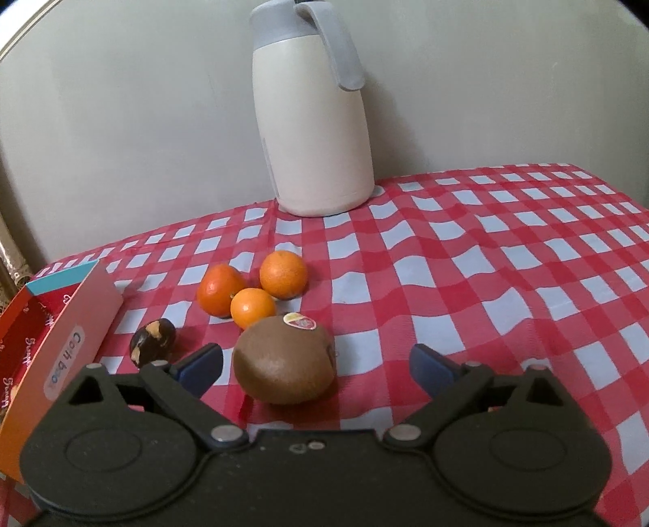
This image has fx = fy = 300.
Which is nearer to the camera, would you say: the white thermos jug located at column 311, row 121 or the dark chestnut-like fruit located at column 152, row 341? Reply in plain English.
I'd say the dark chestnut-like fruit.
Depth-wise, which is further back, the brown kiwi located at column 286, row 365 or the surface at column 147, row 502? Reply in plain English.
The brown kiwi located at column 286, row 365 is deeper.
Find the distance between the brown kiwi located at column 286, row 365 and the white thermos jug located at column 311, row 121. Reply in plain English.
0.249 m or so.
